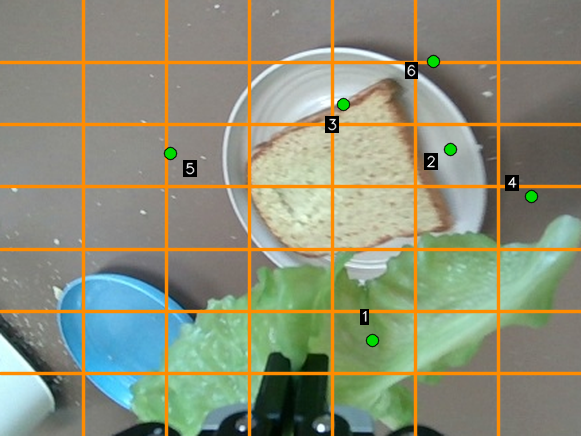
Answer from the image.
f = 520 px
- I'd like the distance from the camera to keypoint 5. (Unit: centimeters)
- 47.0cm
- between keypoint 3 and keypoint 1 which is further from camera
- keypoint 3
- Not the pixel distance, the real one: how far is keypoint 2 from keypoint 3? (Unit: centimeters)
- 8.0cm
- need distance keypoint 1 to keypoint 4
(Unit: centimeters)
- 24.1cm
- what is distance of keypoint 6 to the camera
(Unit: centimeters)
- 33.8cm
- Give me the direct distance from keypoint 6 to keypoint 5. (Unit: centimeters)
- 24.5cm
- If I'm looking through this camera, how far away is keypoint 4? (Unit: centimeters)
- 35.1cm
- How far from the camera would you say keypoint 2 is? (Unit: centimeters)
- 34.9cm
